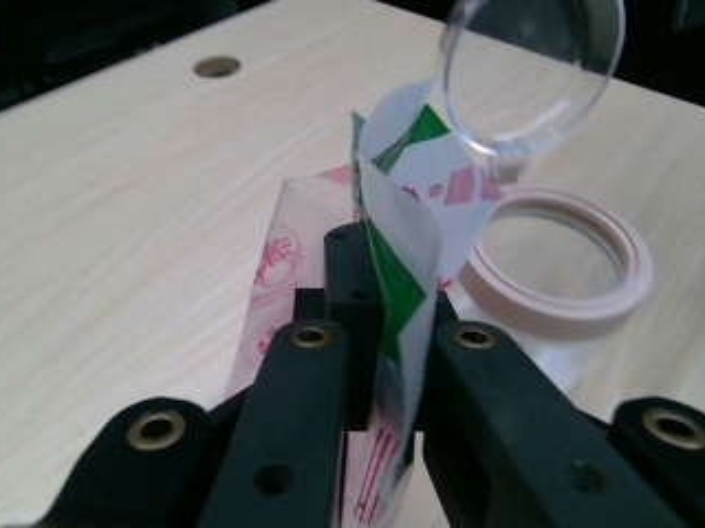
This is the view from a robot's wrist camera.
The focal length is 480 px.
**Question:** Could you estimate how far point x=164, y=104 is from the camera?
**Answer:** Approximately 439 mm.

**Question:** What's the z-distance of point x=335, y=51 from the camera?
**Answer:** Approximately 521 mm.

**Question:** What's the depth to point x=673, y=353?
**Answer:** Approximately 282 mm.

